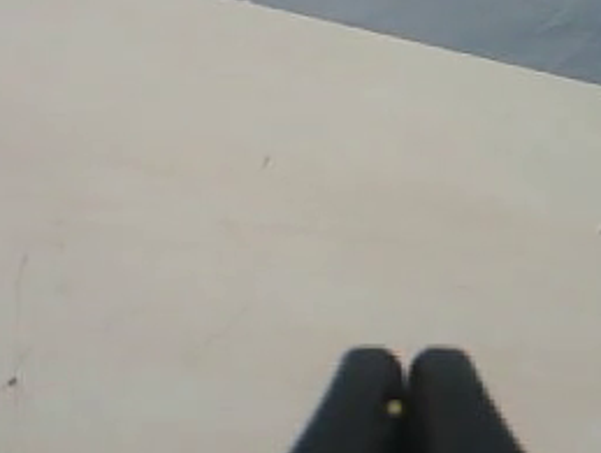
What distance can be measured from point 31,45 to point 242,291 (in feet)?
0.614

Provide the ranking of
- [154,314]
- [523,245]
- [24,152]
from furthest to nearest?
1. [523,245]
2. [24,152]
3. [154,314]

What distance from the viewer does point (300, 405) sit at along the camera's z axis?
1.372 feet

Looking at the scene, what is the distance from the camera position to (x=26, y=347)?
402 mm

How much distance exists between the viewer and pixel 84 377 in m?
0.399

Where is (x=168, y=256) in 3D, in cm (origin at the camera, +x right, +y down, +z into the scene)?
(-5.2, 1.2, 46.4)

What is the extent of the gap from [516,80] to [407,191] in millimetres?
190

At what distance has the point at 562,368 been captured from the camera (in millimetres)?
481

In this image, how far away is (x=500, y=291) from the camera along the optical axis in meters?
0.514

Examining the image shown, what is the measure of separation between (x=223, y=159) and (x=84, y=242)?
3.91 inches

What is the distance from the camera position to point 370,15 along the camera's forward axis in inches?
29.88

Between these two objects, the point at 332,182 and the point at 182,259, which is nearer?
the point at 182,259

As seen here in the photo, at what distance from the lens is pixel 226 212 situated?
49.8 centimetres

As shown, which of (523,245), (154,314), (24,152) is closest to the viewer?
(154,314)

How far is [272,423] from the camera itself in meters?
0.407

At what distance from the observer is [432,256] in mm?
519

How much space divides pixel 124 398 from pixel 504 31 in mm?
472

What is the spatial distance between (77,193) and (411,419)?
0.391m

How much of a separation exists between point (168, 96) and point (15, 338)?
0.190 metres

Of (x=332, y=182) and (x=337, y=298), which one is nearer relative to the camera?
(x=337, y=298)

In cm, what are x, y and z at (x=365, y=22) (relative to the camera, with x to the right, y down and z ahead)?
(4.3, -13.8, 76.1)

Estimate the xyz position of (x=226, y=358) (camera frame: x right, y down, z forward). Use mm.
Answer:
(-27, 48, 427)
